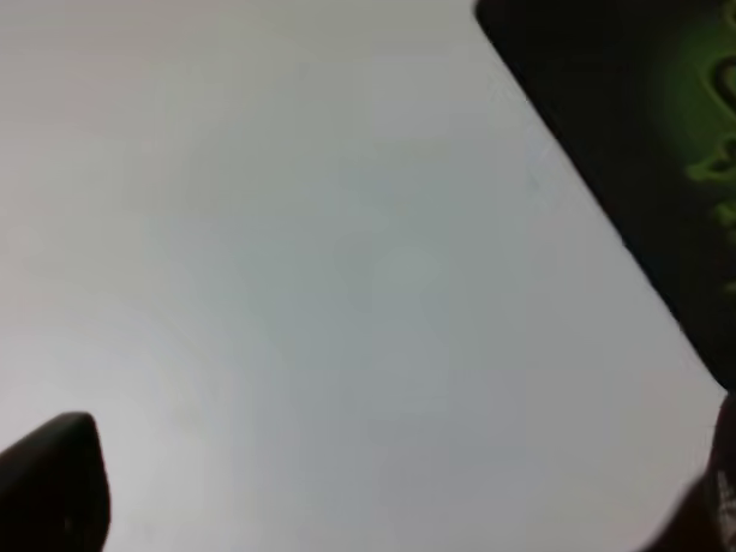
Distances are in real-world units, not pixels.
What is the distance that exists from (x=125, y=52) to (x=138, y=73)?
1.7cm

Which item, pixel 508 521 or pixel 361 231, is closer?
pixel 508 521

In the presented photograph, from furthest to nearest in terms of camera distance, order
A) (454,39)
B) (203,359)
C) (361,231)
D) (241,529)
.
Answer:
(454,39) → (361,231) → (203,359) → (241,529)

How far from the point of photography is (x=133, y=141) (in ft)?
1.308

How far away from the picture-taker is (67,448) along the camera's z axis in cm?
11.3

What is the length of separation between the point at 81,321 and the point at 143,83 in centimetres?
14.0

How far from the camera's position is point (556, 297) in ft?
1.201

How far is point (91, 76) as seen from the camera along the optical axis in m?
0.413

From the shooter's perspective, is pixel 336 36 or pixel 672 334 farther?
pixel 336 36

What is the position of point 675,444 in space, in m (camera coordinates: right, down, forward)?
(0.142, 0.078, 0.338)

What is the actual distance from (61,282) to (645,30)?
0.348 metres

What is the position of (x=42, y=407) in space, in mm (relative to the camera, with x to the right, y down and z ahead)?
(-152, 61, 346)

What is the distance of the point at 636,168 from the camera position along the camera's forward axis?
0.390 metres

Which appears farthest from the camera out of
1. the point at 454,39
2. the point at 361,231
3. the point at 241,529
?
the point at 454,39

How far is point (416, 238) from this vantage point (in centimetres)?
37.8

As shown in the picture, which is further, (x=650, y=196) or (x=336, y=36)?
(x=336, y=36)

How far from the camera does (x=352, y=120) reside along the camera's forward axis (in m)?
0.404

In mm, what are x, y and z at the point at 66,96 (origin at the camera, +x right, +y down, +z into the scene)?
(-166, -99, 409)

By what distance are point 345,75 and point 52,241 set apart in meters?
0.180

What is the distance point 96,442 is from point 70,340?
25.3 centimetres

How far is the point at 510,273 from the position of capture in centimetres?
37.1

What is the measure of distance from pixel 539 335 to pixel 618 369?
40mm

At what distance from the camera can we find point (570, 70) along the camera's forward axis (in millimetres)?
413
